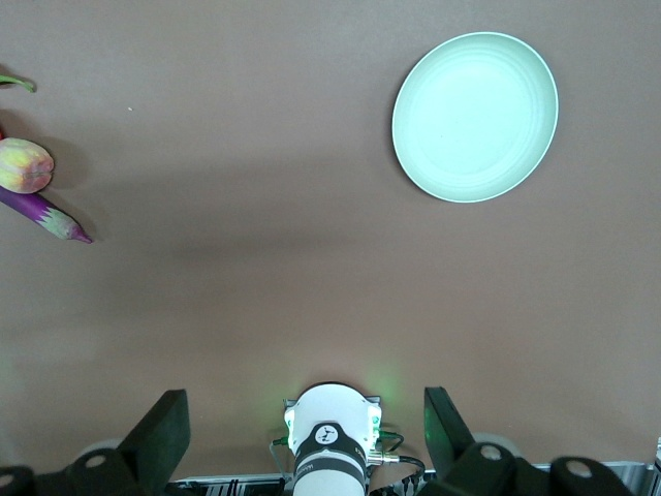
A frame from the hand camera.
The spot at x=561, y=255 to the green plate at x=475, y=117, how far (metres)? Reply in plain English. The estimated distance from the green plate at x=475, y=117 to the spot at x=561, y=255 is 0.270 metres.
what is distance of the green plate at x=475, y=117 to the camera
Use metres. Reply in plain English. The range from the camera to the green plate at x=475, y=117 is 0.565 metres.
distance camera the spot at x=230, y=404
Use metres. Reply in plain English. The z-distance from the camera to the spot at x=230, y=404 is 0.782 metres.
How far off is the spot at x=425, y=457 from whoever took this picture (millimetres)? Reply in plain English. The distance from the camera to the spot at x=425, y=457 is 821 millimetres.
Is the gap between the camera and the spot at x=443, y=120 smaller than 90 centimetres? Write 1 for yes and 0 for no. 1
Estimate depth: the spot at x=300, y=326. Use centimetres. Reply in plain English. The distance between the lens and the spot at x=300, y=326 is 70.8 centimetres.
